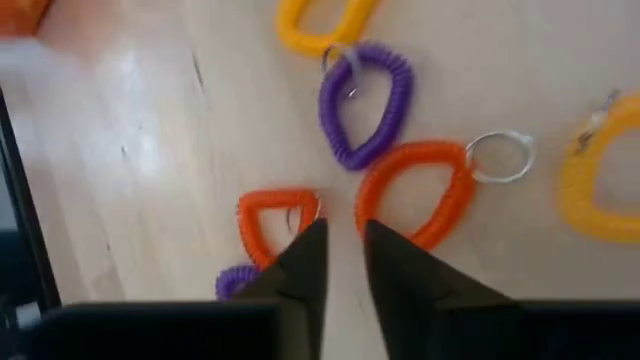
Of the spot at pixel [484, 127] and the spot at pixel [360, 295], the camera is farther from the spot at pixel [360, 295].
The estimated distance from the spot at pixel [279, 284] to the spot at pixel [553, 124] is 11.6 cm.
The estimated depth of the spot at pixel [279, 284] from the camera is 6.2 cm.
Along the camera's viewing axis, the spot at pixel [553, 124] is 11.8 cm out.
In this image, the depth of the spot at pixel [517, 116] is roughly 12.3 cm.
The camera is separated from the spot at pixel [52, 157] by 27.7 cm.
